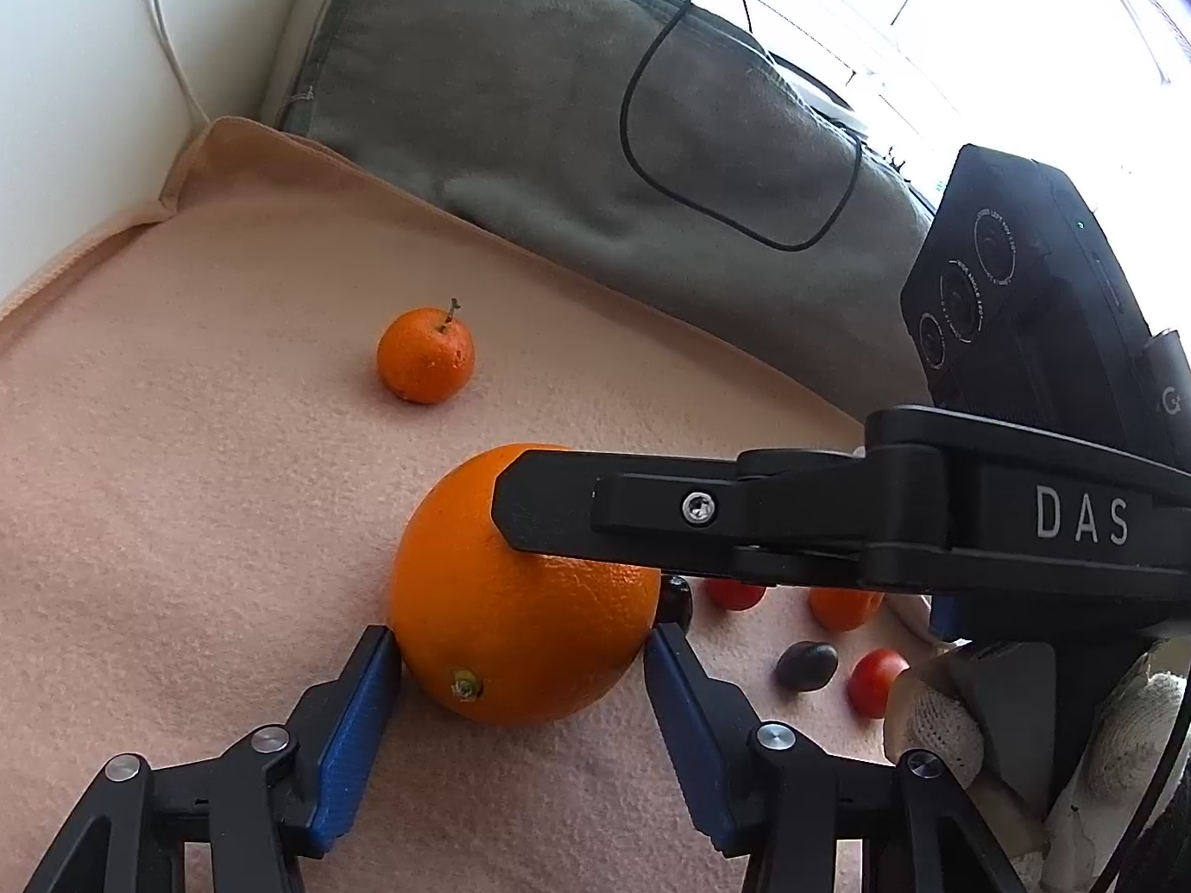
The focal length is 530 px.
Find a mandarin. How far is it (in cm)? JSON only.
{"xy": [425, 355], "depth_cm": 18.1}
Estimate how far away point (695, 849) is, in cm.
12.3
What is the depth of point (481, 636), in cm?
10.0
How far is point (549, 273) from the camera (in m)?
0.305
